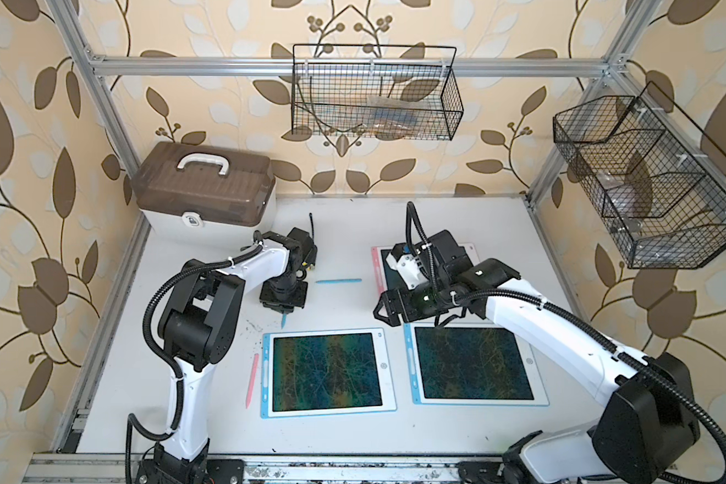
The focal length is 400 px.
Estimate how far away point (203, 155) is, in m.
1.03
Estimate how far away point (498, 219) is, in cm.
118.6
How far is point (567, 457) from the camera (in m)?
0.56
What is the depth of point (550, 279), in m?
1.05
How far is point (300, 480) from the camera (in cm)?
77.7
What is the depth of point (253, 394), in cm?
87.2
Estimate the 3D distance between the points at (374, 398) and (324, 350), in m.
0.15
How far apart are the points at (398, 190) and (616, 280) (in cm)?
59.6
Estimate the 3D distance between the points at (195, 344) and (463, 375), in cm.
61.0
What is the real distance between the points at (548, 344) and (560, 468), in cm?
22.2
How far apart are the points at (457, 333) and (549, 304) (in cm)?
45.6
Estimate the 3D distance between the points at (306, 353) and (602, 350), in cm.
59.1
